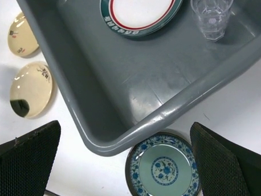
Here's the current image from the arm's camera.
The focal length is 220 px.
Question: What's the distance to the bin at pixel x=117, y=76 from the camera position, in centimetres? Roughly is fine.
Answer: About 51 cm

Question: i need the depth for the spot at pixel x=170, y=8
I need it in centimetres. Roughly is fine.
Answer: About 46 cm

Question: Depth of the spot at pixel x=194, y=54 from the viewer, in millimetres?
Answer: About 448 mm

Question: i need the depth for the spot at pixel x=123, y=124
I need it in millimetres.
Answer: About 473 mm

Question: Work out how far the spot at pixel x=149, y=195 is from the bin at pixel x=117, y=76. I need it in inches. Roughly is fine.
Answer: About 10 in

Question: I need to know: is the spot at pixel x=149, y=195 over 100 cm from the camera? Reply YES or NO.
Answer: NO

